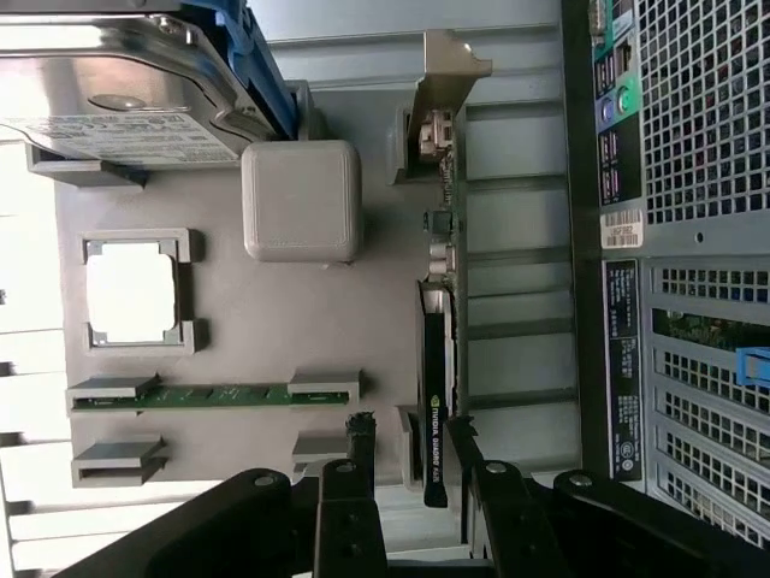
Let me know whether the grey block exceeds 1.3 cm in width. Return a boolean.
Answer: True
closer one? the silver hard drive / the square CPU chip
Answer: silver hard drive
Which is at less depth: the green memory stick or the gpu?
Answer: gpu
